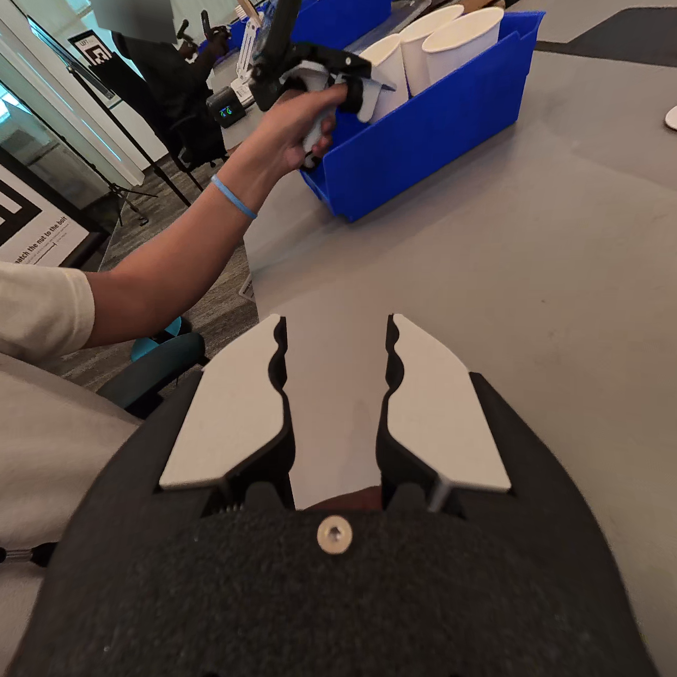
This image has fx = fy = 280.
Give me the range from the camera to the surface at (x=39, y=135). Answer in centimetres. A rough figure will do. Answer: 334 cm
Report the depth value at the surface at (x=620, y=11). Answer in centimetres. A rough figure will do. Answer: 44 cm
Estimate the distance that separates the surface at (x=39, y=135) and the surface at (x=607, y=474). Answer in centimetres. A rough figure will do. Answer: 544 cm
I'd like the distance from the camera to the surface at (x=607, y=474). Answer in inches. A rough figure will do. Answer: 7 in
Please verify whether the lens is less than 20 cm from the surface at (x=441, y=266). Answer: nope
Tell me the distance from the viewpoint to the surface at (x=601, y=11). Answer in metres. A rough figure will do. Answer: 0.46 m
